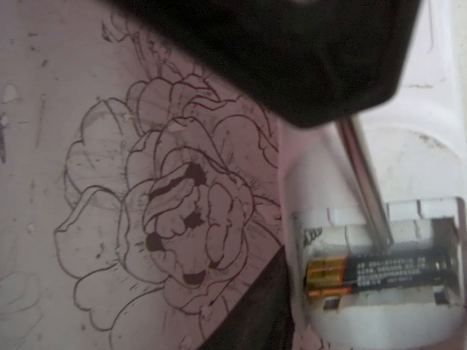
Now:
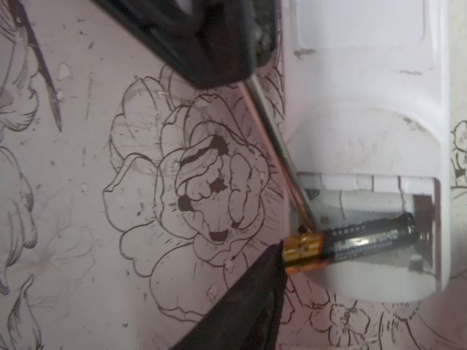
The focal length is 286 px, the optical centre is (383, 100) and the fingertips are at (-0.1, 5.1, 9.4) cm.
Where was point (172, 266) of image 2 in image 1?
[138, 316]
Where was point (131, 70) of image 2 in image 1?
[92, 91]
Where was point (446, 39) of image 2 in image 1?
[453, 51]
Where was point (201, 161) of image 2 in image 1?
[174, 193]
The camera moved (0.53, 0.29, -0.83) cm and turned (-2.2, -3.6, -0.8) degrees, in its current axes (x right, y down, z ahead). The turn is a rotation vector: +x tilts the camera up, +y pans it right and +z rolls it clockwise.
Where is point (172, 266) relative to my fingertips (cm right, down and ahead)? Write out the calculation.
Match in image 1: (138, 316)
Lens distortion: small
Corrected for the turn = (138, 316) rotated by (2.2, 3.6, 0.8) degrees = (171, 286)
Disparity in y = 286 - 266 = 20 px
Pixels from centre = 286 - 100 = 186 px
Depth = (focal length * move down - pixels from centre * move ahead) / disparity = (286 * 0.29 - 186 * (-0.83)) / 20 = (82.94 - (-154.38)) / 20 = 237.32 / 20 = 11.9 cm
Right of the camera ~ -8.8 cm
Down from the camera ~ 6.5 cm
From the fingertips = (right, down, depth) - fingertips = (-8.8, 6.5, 11.9) - (-0.1, 5.1, 9.4) = (-8.7, 1.4, 2.5) cm
Between the fingers? no
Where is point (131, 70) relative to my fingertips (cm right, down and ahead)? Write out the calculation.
Match in image 1: (92, 91)
Lens distortion: small
Corrected for the turn = (92, 91) rotated by (2.2, 3.6, 0.8) degrees = (126, 77)
Disparity in y = 77 - 70 = 7 px, too small to triangulate
Depth by eye ~ 11.9 cm
Right of the camera = (x - centre x) * depth / focal length = (131 - 383) * 11.9 / 286 = -10.5 cm
Down from the camera = (y - centre y) * depth / focal length = (70 - 100) * 11.9 / 286 = -1.2 cm
From the fingertips = (right, down, depth) - fingertips = (-10.5, -1.2, 11.9) - (-0.1, 5.1, 9.4) = (-10.4, -6.3, 2.5) cm
Between the fingers? no
